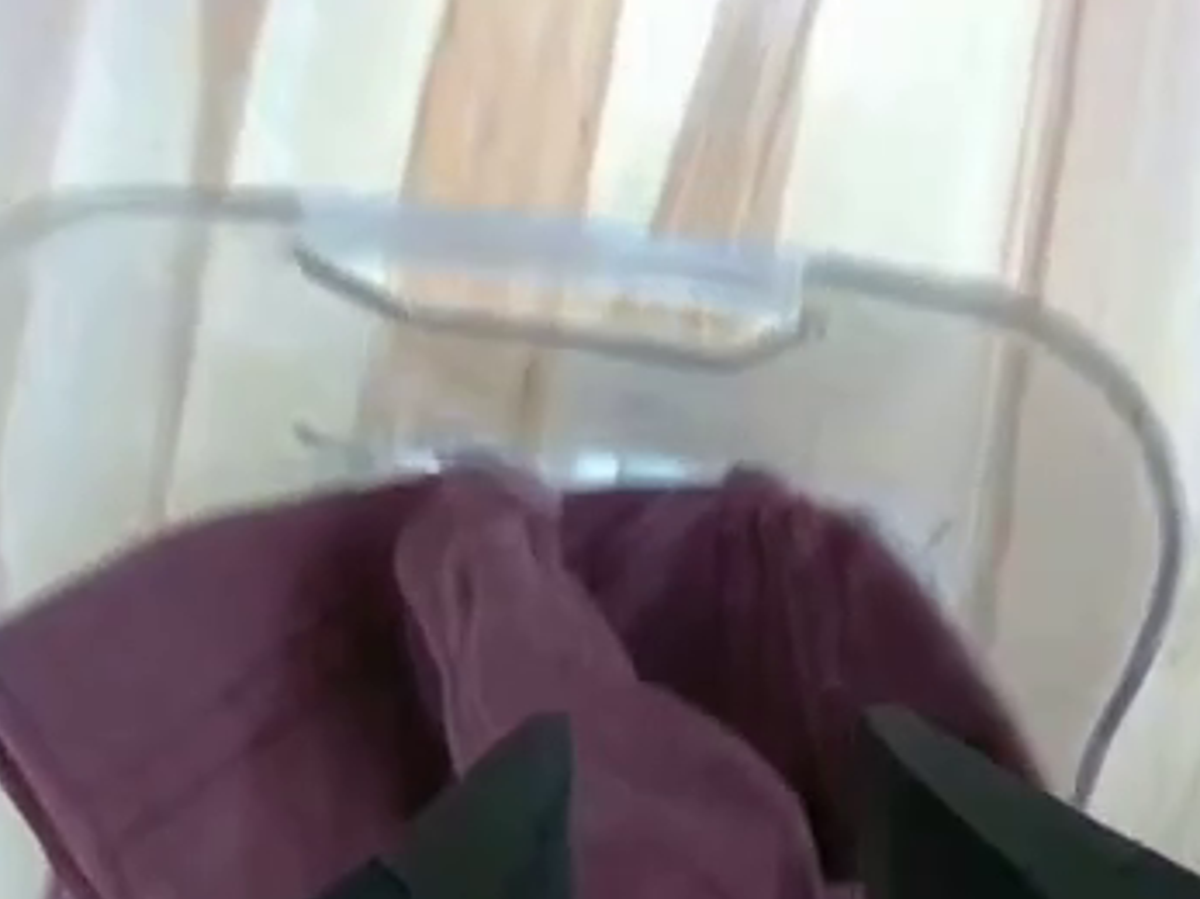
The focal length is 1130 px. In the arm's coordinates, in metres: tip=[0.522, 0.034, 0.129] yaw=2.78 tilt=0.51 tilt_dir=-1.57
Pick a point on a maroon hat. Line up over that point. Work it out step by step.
Maroon hat: at (340, 710)
Where the gripper would land: (803, 736)
Offset right in the image ≈ -0.074 m
Offset up in the image ≈ 0.005 m
Image right, in the arm's axes = (cos(yaw), sin(yaw)) = (cos(2.78), sin(2.78)) = (-0.935, 0.354)
Image up, in the arm's axes = (-sin(yaw), cos(yaw)) = (-0.354, -0.935)
Move = offset right * image right + offset up * image up = -0.074 * (-0.935, 0.354) + 0.005 * (-0.354, -0.935) = (0.067, -0.031) m
Target = tip + move = (0.522, 0.034) + (0.067, -0.031) = (0.589, 0.003) m
Length of the move = sqrt(0.067^2 + (-0.031)^2) = 0.074 m
Lined up to begin with (within 0.02 m)? 0.074 >= 0.02, so no
